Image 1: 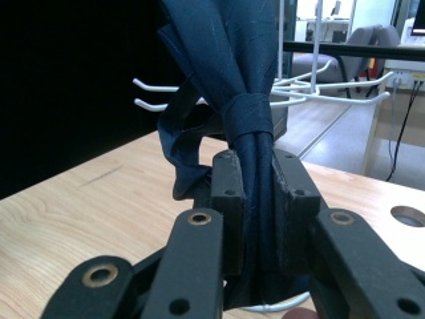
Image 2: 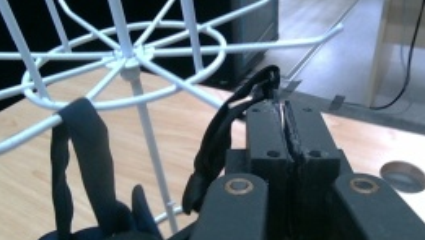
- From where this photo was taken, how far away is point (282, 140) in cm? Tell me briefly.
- 8.6 cm, roughly.
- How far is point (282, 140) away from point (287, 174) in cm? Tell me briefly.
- Around 1.0 cm.
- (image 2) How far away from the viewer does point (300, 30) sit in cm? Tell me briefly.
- About 238.4 cm from the camera.
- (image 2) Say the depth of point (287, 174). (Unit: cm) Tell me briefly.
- Depth: 8.0 cm.
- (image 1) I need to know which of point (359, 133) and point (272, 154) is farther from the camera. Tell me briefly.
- Point (359, 133) lies farther out.
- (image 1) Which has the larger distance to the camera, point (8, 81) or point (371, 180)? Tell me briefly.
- The farther one is point (8, 81).
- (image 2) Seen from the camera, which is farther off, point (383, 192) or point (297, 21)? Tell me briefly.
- I think point (297, 21).
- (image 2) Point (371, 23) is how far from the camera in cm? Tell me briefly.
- The camera is 236.3 cm from point (371, 23).
